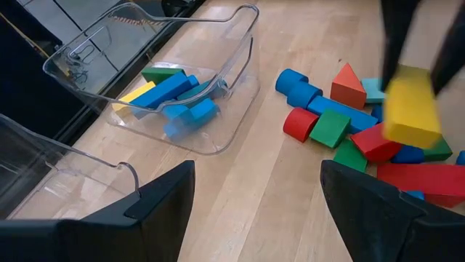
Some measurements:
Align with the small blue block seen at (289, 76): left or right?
Right
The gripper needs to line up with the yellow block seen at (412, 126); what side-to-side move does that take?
Right: 9.0 centimeters
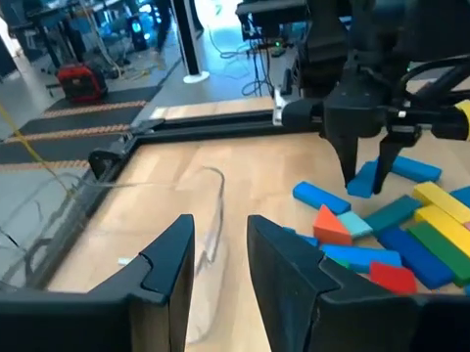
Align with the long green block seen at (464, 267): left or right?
Right
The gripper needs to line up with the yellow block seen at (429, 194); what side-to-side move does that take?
Right: 27.3 centimeters
